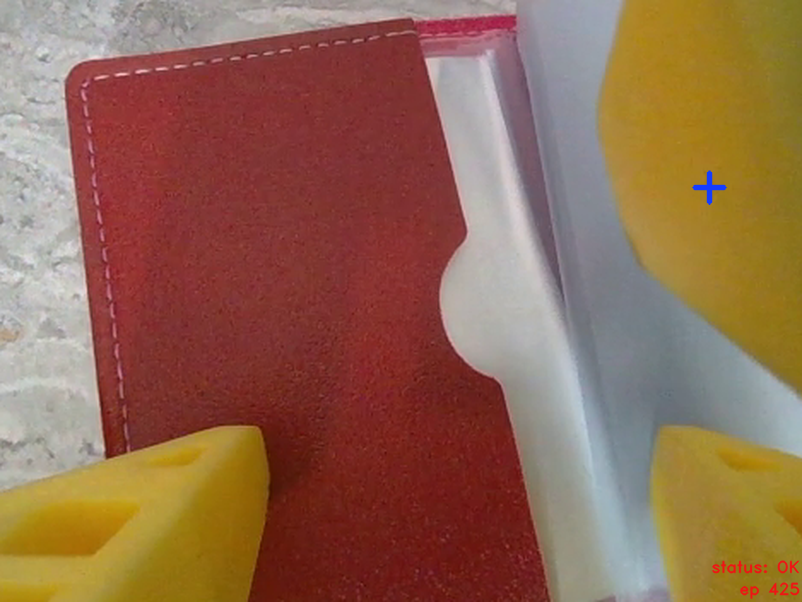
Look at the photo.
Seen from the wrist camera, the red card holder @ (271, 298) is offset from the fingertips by 1.1 in to the left.
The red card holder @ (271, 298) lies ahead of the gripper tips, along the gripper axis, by 0.6 in.
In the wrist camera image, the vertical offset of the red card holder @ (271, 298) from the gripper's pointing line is 0.7 in up.
